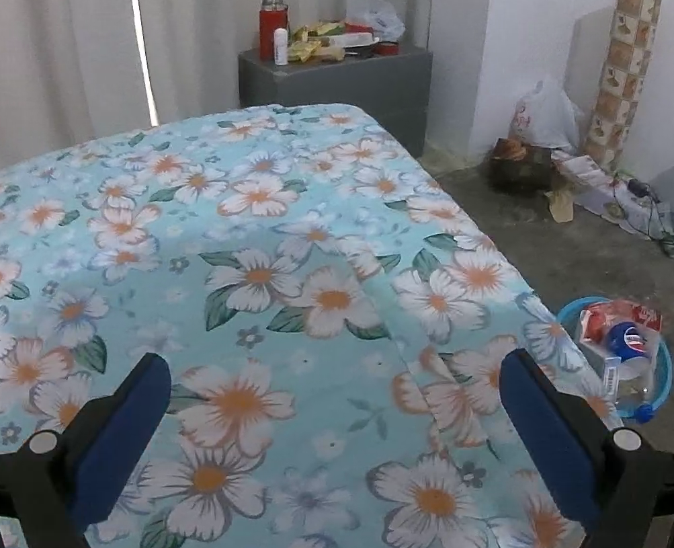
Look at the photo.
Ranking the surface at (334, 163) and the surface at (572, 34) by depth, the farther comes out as the surface at (572, 34).
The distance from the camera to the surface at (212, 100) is 46.7 inches.
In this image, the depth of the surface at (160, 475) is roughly 7.4 inches.
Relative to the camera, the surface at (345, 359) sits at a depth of 9.9 inches.
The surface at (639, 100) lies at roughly 45.3 inches from the camera.
